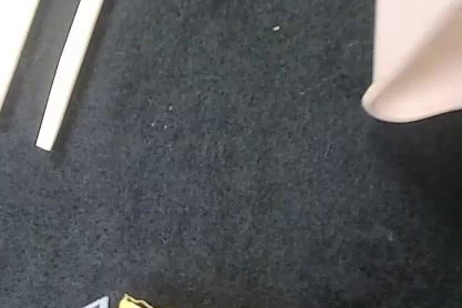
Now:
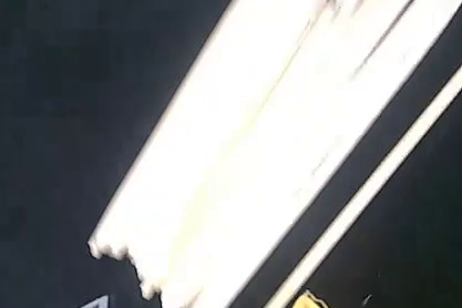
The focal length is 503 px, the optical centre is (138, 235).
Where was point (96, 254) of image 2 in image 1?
out of view
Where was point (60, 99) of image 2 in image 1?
out of view
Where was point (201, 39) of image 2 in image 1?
out of view
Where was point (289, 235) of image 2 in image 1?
out of view
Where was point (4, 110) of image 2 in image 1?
out of view
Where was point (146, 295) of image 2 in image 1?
out of view
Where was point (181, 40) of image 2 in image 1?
out of view
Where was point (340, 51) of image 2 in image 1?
out of view
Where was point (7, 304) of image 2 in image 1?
out of view
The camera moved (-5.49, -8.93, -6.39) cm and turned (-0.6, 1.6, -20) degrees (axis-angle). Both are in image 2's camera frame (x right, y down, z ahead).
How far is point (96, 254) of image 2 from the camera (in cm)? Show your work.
Match in image 1: out of view, so can't triangulate
Depth: about 21.2 cm
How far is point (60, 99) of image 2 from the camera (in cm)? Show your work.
Match in image 1: out of view, so can't triangulate
Depth: about 22.6 cm
